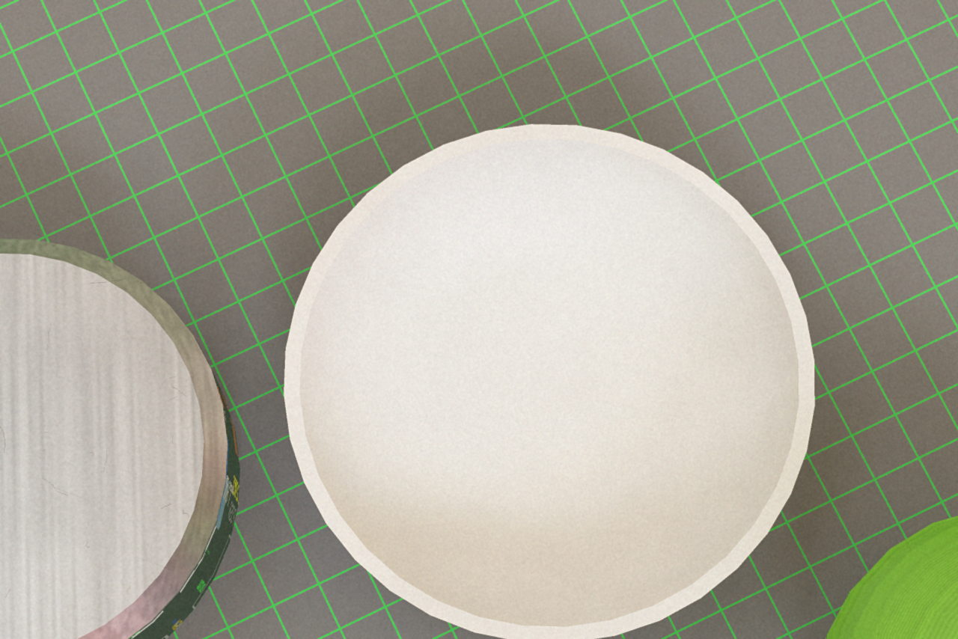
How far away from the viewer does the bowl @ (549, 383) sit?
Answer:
Roughly 53.7 centimeters from the viewpoint.
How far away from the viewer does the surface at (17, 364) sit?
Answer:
Roughly 50.6 centimeters from the viewpoint.
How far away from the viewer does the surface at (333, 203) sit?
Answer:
Roughly 55.0 centimeters from the viewpoint.
